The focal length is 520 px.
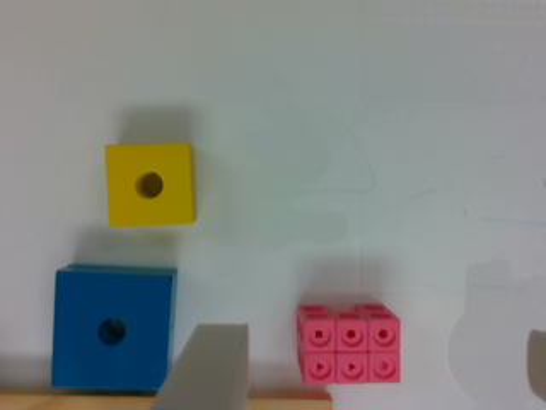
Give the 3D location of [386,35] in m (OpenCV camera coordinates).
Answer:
(0.075, -0.113, 0.353)

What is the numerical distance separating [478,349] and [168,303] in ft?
0.699

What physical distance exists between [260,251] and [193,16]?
16.1cm

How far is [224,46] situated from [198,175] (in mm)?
86

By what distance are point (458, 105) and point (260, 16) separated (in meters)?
0.146

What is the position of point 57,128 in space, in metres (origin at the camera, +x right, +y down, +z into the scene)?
(-0.141, -0.048, 0.342)

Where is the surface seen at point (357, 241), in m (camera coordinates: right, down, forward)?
(0.056, 0.026, 0.355)

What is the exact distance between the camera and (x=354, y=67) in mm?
352

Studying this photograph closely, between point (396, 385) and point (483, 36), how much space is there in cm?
24.3

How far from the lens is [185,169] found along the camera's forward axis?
1.044ft

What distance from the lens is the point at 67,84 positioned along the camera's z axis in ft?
1.120

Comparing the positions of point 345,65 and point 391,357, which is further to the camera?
point 345,65

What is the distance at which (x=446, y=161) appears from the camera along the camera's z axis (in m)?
0.357

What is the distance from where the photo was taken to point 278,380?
1.163ft

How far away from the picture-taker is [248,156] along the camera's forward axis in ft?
1.146

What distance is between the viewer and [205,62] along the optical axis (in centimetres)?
34.6

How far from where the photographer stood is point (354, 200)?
354mm

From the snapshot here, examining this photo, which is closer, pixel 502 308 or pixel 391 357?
pixel 391 357

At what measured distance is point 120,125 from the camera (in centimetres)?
34.4

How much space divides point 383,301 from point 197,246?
131 mm
